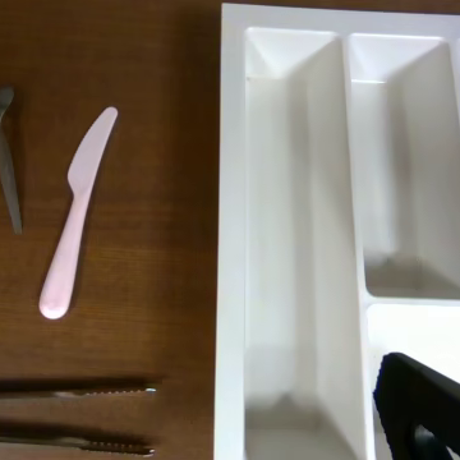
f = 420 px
The pink knife at x=77, y=210 right of the gripper?
(A) Yes
(B) No
B
Robot self-check: advance 10 cm in gripper direction; still short of the pink knife at x=77, y=210?
(A) Yes
(B) No
A
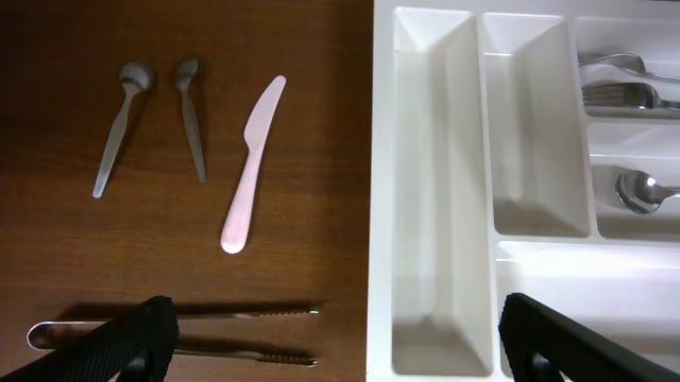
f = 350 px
The pink plastic knife at x=249, y=165 right of the gripper?
(A) Yes
(B) No
B
Robot self-check: advance 10 cm in gripper direction; still short of the pink plastic knife at x=249, y=165?
(A) Yes
(B) No
A
